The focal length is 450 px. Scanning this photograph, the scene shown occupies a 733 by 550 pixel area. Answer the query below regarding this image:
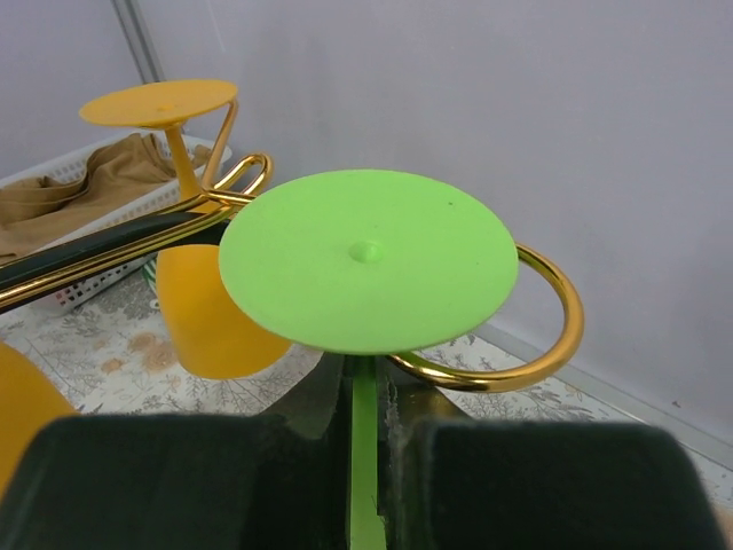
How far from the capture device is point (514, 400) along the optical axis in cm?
40.6

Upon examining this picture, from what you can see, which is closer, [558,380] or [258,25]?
[558,380]

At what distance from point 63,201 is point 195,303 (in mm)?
548

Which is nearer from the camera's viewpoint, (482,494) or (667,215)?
(482,494)

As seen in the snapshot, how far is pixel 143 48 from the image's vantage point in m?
0.704

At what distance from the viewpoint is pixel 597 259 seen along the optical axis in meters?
0.368

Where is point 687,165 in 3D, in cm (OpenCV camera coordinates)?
(20.6, -7.5, 28.8)

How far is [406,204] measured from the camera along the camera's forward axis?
4.95 inches

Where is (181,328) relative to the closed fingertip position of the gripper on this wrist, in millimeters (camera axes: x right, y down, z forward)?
(-112, 10, 118)

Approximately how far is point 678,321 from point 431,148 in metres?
0.255

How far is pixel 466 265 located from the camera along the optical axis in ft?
0.356

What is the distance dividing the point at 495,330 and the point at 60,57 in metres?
0.721

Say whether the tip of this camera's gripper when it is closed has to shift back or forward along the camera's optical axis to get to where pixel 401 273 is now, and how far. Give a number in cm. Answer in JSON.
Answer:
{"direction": "back", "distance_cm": 4.3}

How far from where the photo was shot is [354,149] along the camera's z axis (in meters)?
0.504

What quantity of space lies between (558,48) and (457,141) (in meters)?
0.115

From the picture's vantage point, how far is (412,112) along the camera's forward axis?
0.420 m

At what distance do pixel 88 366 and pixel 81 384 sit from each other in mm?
26

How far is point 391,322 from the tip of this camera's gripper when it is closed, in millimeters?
56

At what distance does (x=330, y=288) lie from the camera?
0.101 metres

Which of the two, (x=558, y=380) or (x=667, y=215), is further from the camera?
(x=558, y=380)

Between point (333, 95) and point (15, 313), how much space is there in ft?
1.585

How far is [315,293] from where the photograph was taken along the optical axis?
99 millimetres

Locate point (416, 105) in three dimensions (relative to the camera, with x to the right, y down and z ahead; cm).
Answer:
(4.2, -16.1, 41.3)

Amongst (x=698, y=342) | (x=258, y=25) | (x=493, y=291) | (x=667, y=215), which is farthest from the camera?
(x=258, y=25)

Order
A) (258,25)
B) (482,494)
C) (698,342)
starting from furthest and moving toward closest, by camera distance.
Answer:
1. (258,25)
2. (698,342)
3. (482,494)

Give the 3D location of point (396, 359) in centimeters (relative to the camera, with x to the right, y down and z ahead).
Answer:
(0.6, 1.9, 10.6)

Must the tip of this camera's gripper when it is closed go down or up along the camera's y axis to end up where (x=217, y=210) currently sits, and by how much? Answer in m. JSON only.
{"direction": "up", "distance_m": 0.043}
